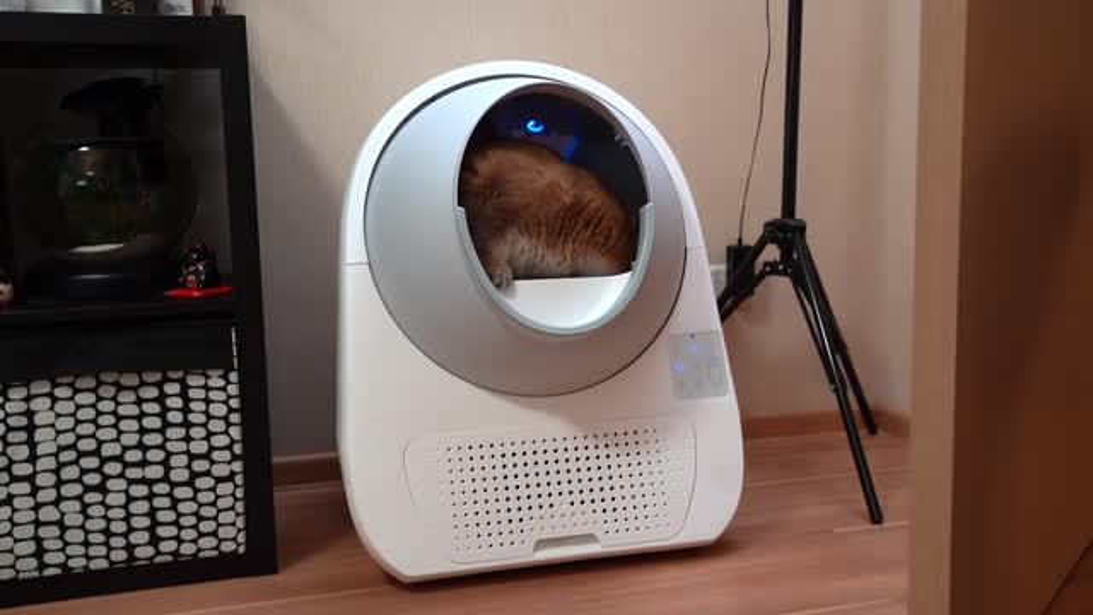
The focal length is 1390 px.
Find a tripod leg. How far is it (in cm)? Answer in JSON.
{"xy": [837, 376], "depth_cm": 195.6}
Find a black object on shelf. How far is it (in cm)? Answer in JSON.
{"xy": [106, 197], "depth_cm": 176.8}
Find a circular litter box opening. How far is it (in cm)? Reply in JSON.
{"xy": [554, 210], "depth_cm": 183.4}
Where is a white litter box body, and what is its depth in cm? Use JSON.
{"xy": [523, 359], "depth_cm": 171.9}
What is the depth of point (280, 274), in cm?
212.1
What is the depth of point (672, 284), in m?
1.80
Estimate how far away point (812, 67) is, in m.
2.36
